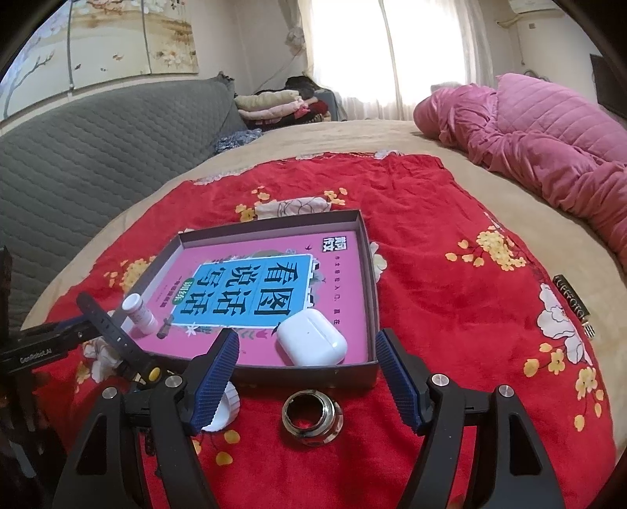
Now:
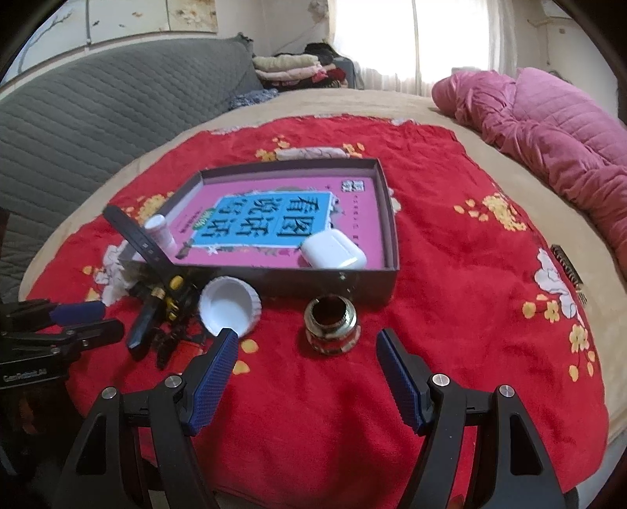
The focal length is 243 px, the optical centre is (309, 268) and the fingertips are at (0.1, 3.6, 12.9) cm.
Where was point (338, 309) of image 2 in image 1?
[314, 411]
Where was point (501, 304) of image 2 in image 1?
[501, 369]
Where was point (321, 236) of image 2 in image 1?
[297, 319]
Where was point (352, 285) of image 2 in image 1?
[331, 378]
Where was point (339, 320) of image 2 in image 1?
[315, 422]
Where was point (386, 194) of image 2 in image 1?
[369, 254]
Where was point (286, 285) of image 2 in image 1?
[263, 377]
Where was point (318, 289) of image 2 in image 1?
[295, 381]
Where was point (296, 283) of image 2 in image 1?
[272, 377]
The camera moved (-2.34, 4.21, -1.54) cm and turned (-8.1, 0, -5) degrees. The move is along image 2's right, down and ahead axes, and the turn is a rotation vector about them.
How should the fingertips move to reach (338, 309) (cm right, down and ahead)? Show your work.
Match in image 1: (314, 411)
Lens distortion: too large to triangulate
Depth by eye ≈ 16.3 cm
Right of the camera = (x - centre x) * depth / focal length = (338 - 309) * 16.3 / 243 = 1.9 cm
Down from the camera = (y - centre y) * depth / focal length = (309 - 268) * 16.3 / 243 = 2.8 cm
Offset = (right, down, depth) - fingertips = (1.9, 2.8, 16.3) - (0.1, 3.6, 12.9) = (1.8, -0.8, 3.4) cm
If I closed now, would that point be between the fingertips? no
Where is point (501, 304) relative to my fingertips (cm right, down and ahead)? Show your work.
Match in image 1: (501, 369)
Lens distortion: too large to triangulate
Depth by eye ≈ 16.1 cm
Right of the camera ≈ 16.8 cm
Down from the camera ≈ 3.1 cm
Offset = (right, down, depth) - fingertips = (16.8, 3.1, 16.1) - (0.1, 3.6, 12.9) = (16.7, -0.5, 3.2) cm
If I closed now, would that point be between the fingertips? no
